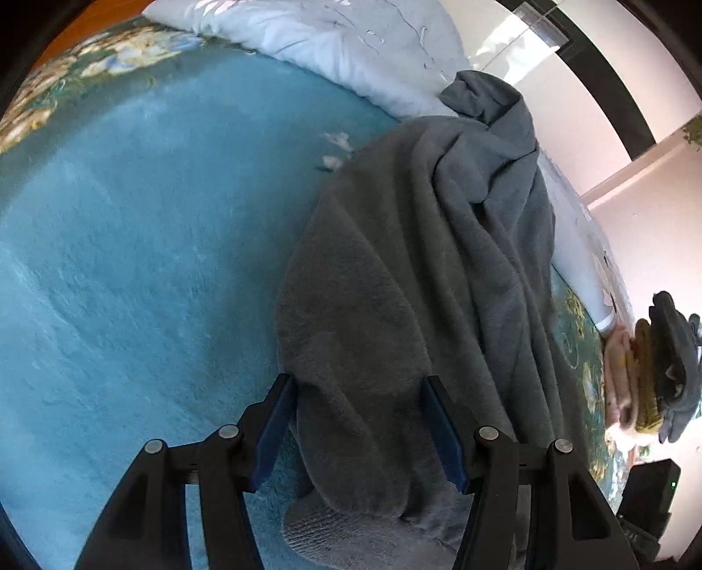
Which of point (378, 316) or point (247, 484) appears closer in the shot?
point (247, 484)

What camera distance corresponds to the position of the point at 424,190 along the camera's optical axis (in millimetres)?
169

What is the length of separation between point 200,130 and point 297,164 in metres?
0.089

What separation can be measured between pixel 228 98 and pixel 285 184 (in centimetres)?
13.5

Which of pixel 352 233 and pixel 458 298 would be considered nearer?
pixel 352 233

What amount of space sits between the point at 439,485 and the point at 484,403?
55mm

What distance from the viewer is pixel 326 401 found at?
0.349 feet

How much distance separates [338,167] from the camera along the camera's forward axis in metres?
0.202

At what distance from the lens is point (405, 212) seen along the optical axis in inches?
6.59

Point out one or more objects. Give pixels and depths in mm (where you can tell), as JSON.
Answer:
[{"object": "light blue duvet", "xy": [351, 48]}, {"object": "teal blanket", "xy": [132, 228], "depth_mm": 110}, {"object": "grey fleece garment", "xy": [417, 272], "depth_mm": 158}]

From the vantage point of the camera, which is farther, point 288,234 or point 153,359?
point 288,234

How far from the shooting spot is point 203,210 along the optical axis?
136 millimetres

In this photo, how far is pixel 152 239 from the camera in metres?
0.115

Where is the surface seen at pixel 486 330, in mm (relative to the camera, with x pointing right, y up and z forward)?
(88, -17, 164)

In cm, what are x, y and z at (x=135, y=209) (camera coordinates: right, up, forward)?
(-13.3, 5.8, 11.3)

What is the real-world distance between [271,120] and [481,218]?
20.7cm

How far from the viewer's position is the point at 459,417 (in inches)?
3.28

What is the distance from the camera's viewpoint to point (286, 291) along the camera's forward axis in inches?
4.97
